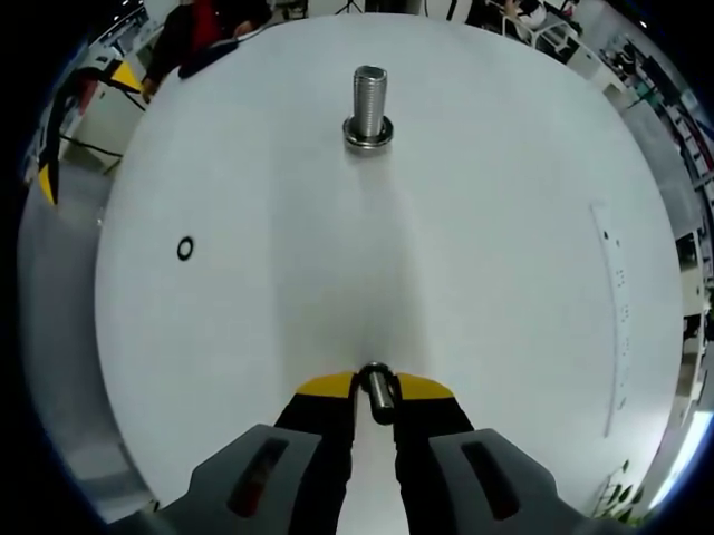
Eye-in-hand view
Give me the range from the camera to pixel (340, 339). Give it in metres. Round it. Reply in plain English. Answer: The camera sees pixel (340, 339) at a depth of 0.14 m.
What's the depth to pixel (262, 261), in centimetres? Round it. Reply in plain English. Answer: Pixel (262, 261) is at a depth of 14 cm.
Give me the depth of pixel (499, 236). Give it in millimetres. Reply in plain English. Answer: From the lens, pixel (499, 236) is about 150 mm away.
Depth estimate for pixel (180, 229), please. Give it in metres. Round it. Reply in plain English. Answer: The depth of pixel (180, 229) is 0.15 m.
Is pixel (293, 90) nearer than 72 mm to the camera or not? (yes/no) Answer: no
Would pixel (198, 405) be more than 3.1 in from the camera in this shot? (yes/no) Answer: yes
